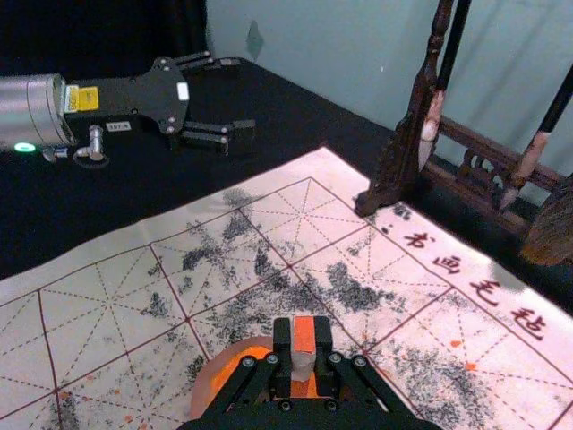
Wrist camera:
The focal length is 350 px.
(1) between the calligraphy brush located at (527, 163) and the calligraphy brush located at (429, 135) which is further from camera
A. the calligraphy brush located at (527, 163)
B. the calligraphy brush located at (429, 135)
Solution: B. the calligraphy brush located at (429, 135)
